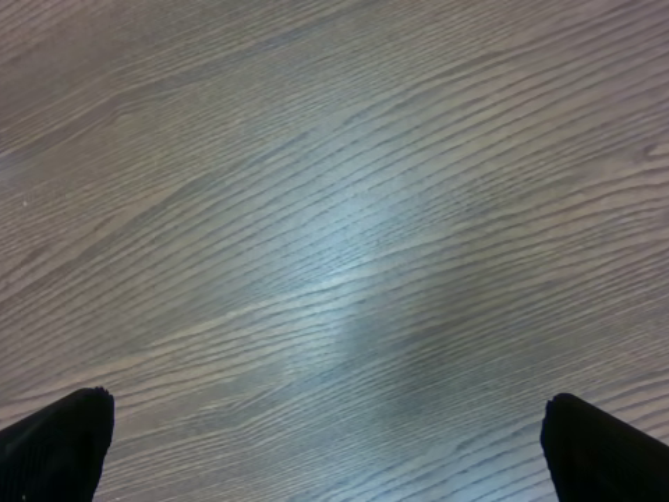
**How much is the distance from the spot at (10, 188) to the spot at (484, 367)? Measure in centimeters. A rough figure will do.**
45 cm

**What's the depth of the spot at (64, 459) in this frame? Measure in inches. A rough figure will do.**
3 in

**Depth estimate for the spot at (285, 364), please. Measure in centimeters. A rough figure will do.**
38 cm

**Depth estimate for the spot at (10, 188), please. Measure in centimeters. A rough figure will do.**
41 cm

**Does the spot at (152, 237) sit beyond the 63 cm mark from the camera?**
No

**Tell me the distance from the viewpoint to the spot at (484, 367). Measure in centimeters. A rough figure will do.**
36 cm

